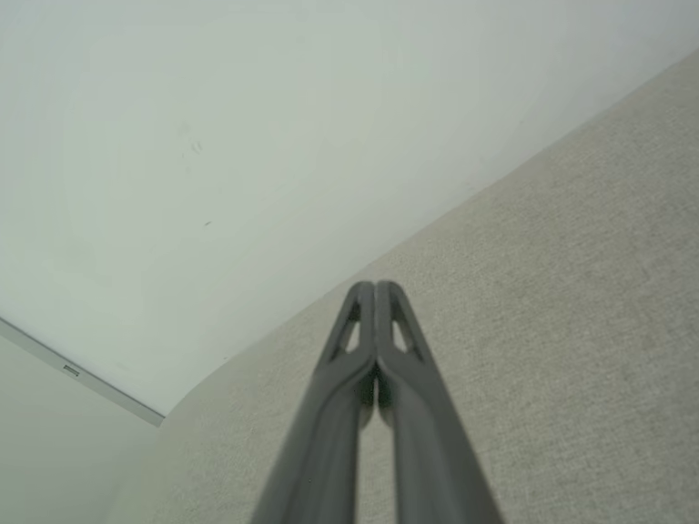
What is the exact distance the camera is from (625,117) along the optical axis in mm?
362

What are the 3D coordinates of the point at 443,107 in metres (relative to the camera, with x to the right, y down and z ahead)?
(0.125, -0.206, 0.589)

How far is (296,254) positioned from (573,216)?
52.5cm

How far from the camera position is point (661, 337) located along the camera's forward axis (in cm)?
20.6

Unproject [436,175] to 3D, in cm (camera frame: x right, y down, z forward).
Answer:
(12.6, -12.7, 64.3)

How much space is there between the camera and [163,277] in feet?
2.852

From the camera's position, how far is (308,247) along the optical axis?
762mm

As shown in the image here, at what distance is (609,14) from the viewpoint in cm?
49.1

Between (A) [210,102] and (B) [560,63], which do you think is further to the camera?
(A) [210,102]

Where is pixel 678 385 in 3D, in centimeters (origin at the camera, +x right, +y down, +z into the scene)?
(14.6, 5.5, 18.7)

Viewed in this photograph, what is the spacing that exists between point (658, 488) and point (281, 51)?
0.598 metres

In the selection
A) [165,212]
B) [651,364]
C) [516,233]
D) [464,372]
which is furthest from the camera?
[165,212]

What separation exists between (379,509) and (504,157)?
497mm

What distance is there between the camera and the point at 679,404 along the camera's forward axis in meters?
0.182

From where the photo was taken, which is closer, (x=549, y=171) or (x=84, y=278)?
(x=549, y=171)

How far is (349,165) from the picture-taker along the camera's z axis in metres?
0.661

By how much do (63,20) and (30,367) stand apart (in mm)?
840

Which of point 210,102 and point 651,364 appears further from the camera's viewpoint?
point 210,102

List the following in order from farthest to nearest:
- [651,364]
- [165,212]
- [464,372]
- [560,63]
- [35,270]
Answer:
[35,270]
[165,212]
[560,63]
[464,372]
[651,364]

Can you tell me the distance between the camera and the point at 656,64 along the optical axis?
1.659 feet

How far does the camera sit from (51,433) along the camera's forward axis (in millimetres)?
1067

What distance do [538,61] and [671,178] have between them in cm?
32.9

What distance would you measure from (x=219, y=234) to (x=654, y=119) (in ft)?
2.129
